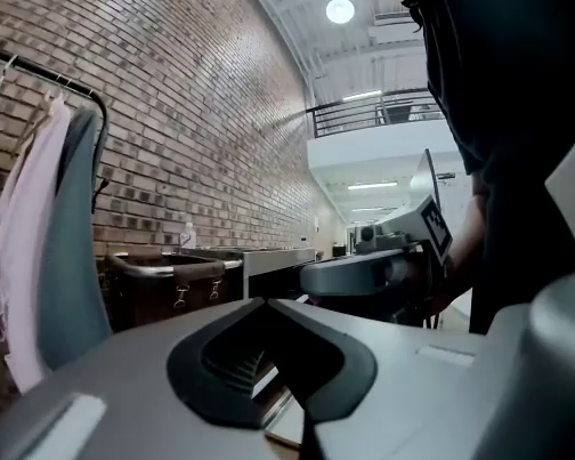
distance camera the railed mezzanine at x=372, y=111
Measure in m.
2.78
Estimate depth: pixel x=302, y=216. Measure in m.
2.67
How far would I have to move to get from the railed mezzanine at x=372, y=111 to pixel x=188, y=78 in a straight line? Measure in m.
3.34
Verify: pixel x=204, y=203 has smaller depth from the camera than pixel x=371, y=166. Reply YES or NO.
YES.
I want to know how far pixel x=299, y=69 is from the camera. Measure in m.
3.22
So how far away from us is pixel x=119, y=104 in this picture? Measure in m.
0.41
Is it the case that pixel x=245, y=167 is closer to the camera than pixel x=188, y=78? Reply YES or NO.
NO.
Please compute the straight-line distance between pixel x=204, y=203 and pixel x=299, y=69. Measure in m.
4.47
